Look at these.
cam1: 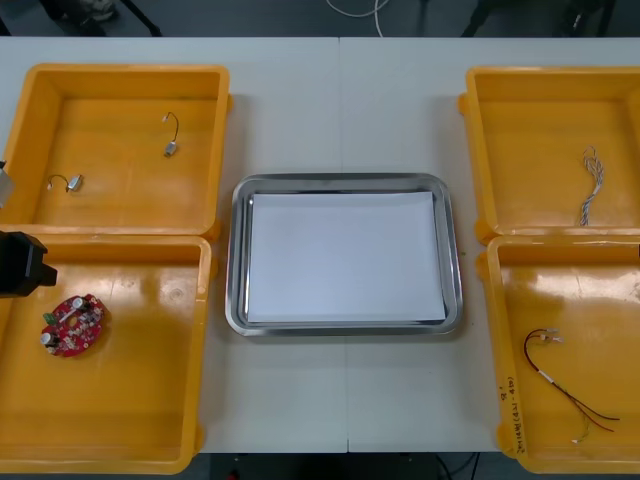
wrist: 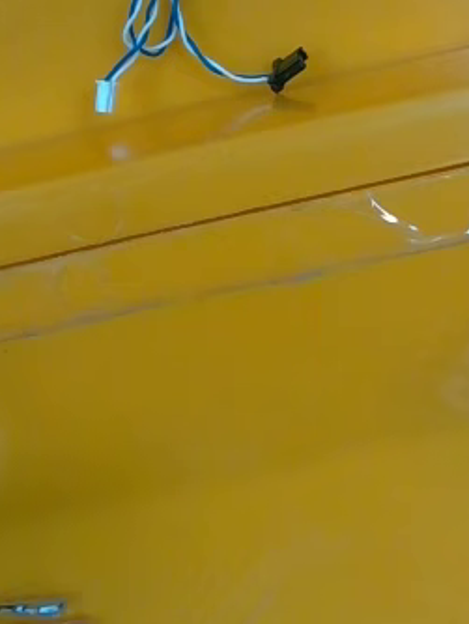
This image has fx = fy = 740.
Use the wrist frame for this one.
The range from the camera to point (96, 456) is 241 millimeters.
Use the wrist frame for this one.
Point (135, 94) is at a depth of 205 millimeters.
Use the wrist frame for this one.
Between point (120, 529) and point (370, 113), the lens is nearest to point (370, 113).
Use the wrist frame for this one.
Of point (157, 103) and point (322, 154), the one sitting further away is point (157, 103).
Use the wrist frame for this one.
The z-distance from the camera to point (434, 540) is 255 millimeters.
